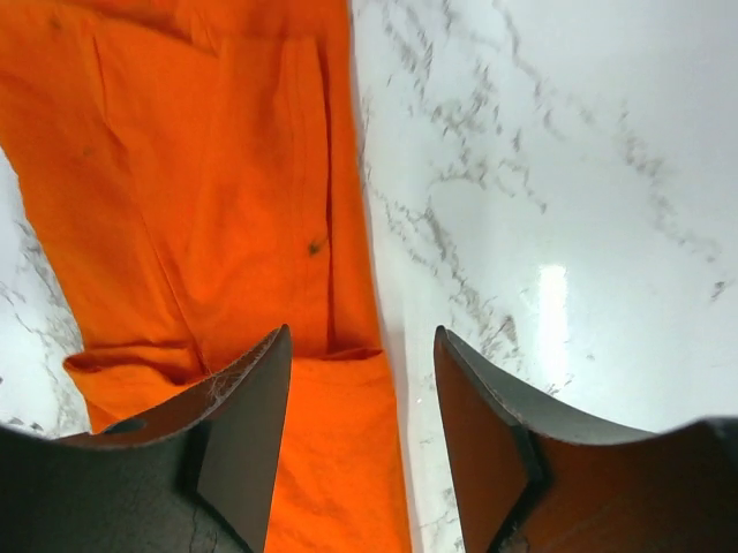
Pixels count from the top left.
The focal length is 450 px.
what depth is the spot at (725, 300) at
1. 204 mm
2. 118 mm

1

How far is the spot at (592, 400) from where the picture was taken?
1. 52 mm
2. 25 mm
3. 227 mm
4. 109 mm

3

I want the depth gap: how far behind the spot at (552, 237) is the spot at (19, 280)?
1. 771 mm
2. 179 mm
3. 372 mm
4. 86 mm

4

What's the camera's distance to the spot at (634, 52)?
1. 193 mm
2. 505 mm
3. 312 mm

1

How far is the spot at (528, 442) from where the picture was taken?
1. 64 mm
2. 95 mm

1

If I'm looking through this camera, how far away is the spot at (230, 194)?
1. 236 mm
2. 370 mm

1

